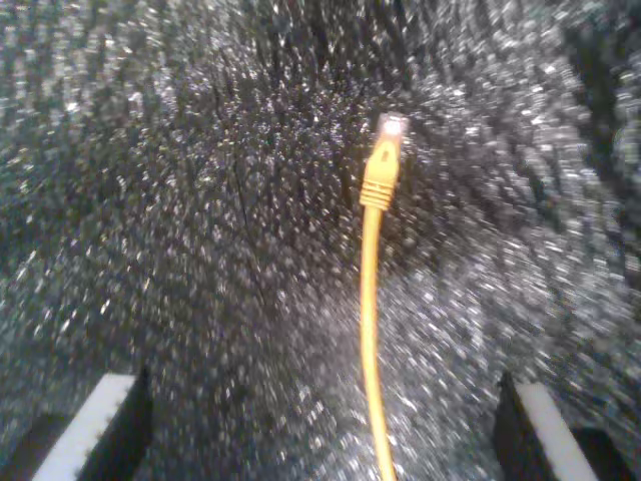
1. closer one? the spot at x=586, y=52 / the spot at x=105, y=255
The spot at x=586, y=52
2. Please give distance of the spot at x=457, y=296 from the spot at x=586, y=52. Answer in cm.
10.5 centimetres
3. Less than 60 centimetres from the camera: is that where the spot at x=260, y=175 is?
Yes
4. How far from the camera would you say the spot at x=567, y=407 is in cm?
26.3 centimetres
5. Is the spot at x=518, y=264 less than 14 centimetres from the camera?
No
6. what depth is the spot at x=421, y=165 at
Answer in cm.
24.4 centimetres
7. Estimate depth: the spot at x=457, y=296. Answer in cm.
25.3 centimetres
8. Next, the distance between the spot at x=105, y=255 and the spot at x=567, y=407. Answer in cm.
21.3 centimetres
